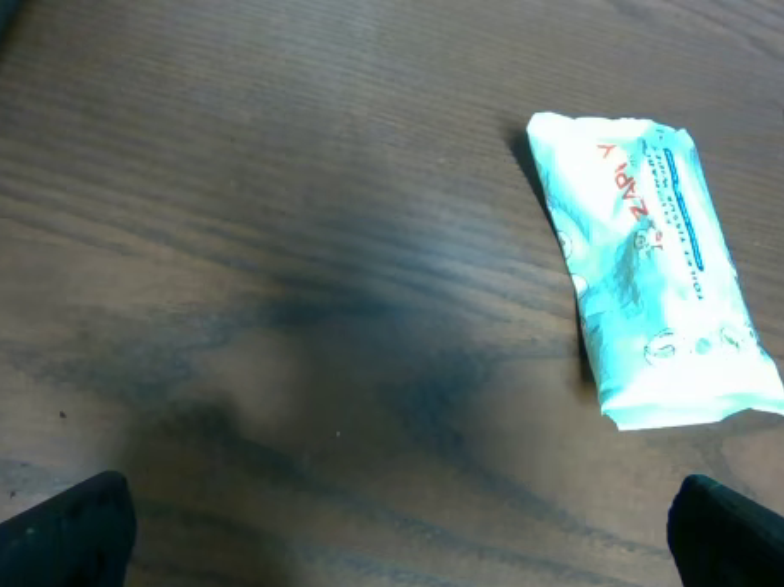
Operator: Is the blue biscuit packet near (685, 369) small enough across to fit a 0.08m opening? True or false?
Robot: true
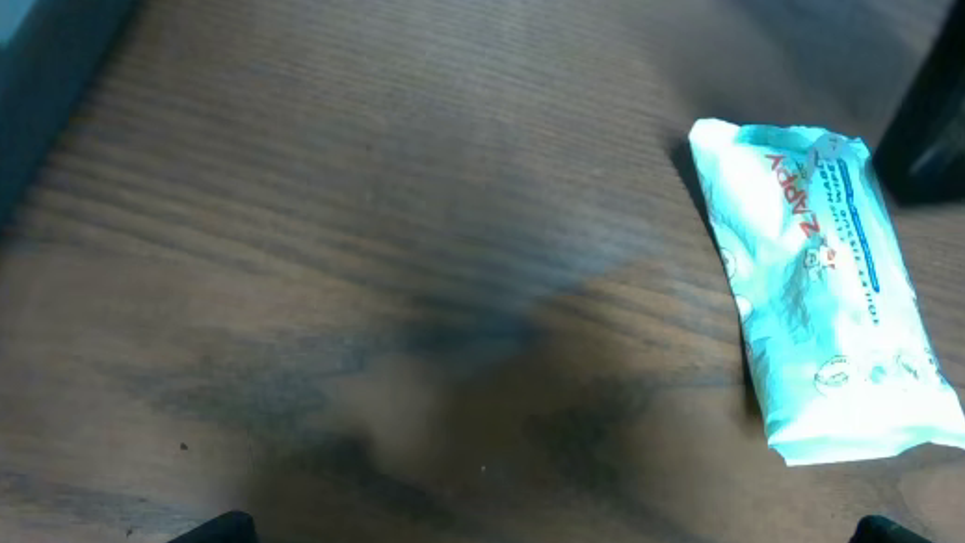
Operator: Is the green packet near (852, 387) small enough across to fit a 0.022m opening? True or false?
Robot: false
